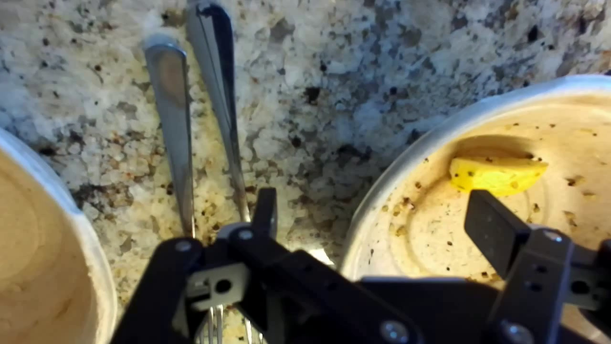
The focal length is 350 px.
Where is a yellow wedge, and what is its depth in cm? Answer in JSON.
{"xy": [499, 174], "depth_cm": 19.4}
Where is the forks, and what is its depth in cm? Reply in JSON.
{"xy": [172, 105], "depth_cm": 18.8}
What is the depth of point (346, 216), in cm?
22.6
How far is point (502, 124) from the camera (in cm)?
19.2
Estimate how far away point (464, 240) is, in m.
0.237
